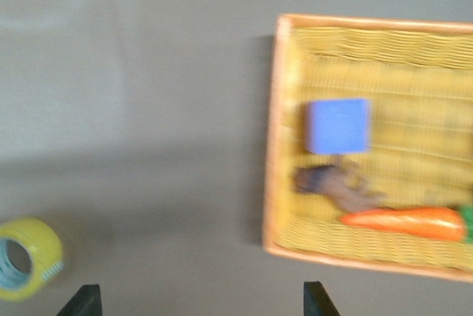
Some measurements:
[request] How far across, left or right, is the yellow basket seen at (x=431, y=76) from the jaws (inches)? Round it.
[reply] Right: 11 inches.
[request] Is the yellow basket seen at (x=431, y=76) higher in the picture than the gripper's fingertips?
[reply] Yes.
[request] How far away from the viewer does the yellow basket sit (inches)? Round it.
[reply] 17 inches.
